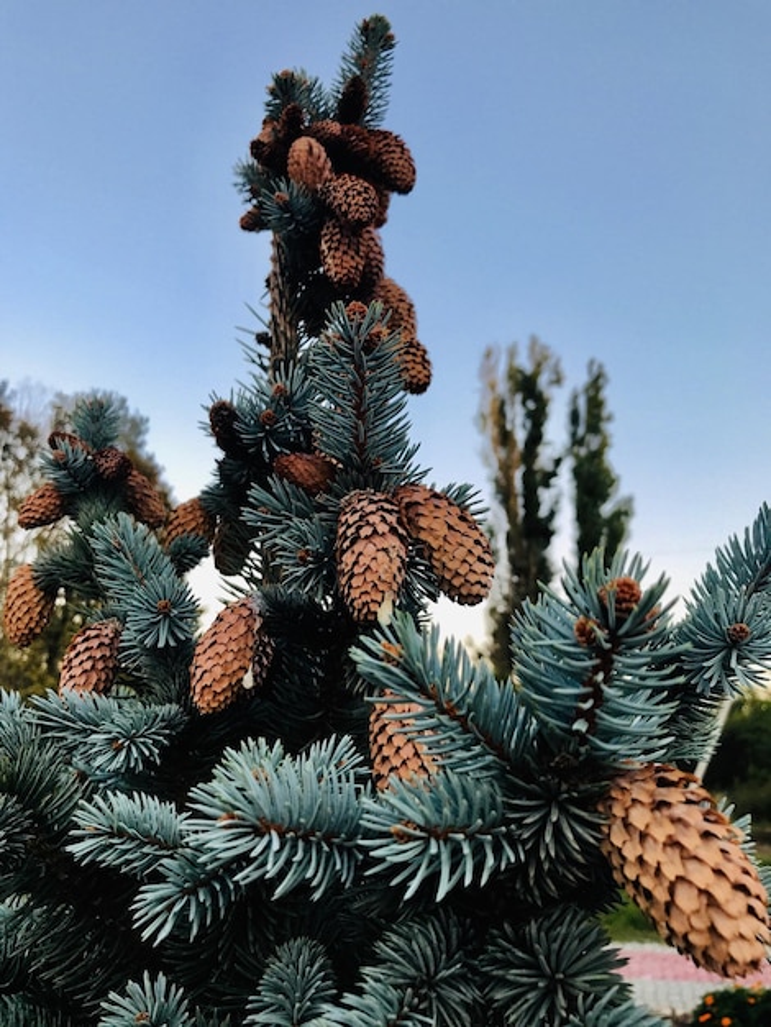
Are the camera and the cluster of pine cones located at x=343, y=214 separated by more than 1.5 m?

No

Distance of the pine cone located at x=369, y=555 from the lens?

0.727 m

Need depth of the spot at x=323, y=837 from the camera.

0.631 m

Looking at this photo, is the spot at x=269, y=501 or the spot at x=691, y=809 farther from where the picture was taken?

The spot at x=269, y=501

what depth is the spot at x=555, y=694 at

0.596 m

